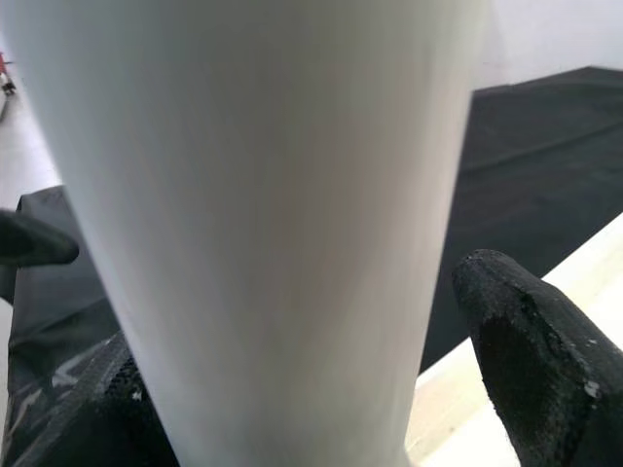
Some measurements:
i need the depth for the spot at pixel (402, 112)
Somewhere near 46 millimeters.
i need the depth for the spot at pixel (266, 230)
Somewhere near 47 millimeters.
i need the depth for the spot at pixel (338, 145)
Somewhere near 44 millimeters.
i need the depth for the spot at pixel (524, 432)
Somewhere near 68 millimeters.
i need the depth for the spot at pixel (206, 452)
Somewhere near 62 millimeters.
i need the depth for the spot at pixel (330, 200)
Somewhere near 46 millimeters.
